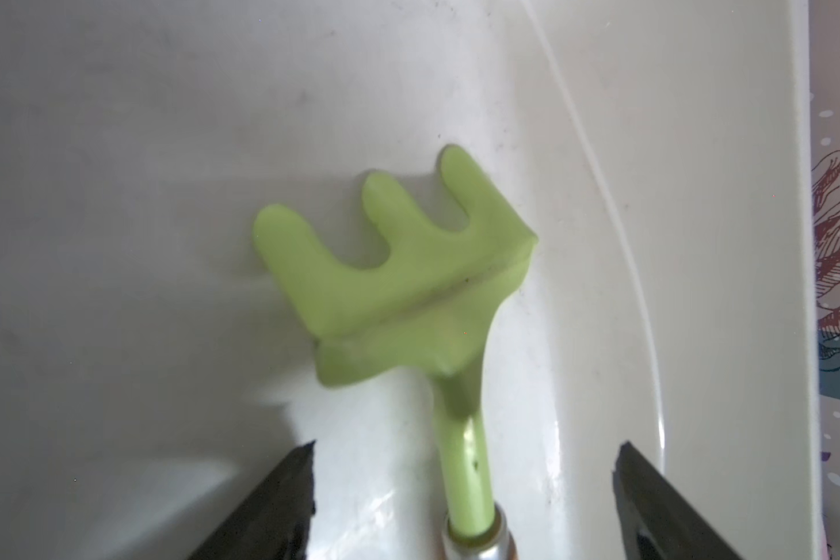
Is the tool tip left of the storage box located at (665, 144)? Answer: Yes.
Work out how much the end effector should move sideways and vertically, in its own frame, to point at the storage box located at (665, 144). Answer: To line the gripper up with the storage box located at (665, 144) in its own frame, it should move 56 millimetres to the right and 62 millimetres up.
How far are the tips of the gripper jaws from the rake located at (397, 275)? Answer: The straight-line distance between the gripper tips and the rake located at (397, 275) is 47 millimetres.
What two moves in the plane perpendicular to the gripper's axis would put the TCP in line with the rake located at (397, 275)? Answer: To center the rake located at (397, 275) on the tool axis, the gripper moves 15 millimetres to the left and 42 millimetres up.
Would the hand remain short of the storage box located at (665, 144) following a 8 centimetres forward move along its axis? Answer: No.
